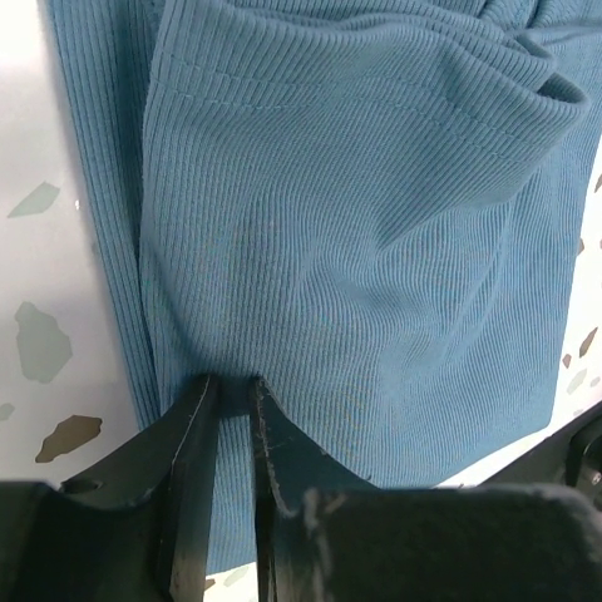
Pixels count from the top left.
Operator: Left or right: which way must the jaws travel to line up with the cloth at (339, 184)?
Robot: right
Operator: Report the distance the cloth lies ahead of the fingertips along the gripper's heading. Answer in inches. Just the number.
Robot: 1.8
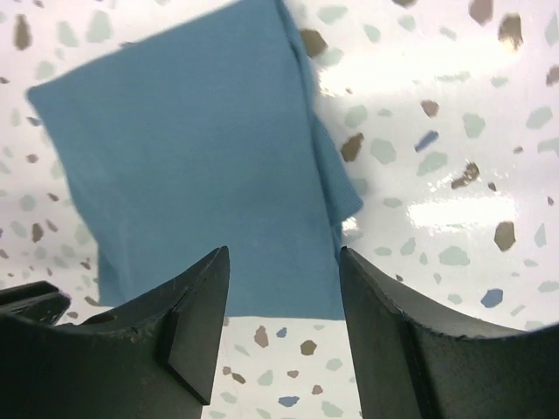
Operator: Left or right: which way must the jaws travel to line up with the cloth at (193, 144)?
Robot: left
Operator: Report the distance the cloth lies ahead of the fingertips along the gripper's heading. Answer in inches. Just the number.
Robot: 4.2
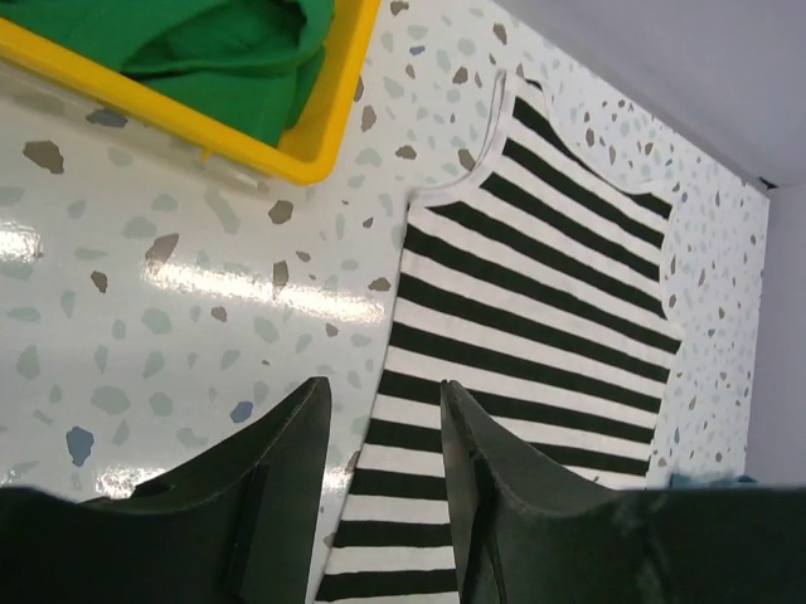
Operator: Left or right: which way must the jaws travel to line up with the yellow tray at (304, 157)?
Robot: left
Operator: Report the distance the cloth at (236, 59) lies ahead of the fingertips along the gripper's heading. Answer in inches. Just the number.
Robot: 8.3
